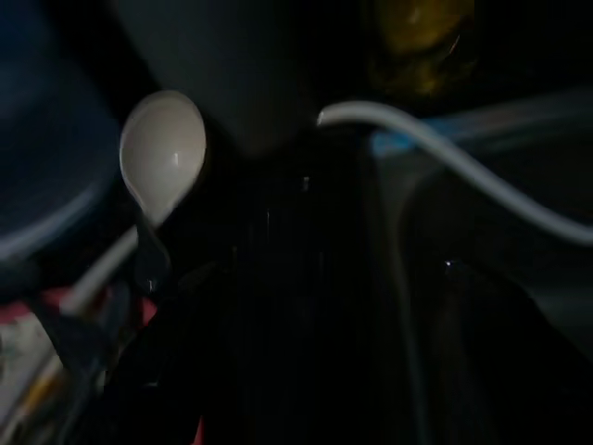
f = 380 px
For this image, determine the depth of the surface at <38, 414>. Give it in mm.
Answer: 166 mm.
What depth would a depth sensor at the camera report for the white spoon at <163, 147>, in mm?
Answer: 272 mm.
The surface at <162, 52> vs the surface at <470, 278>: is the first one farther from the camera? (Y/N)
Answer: Y.
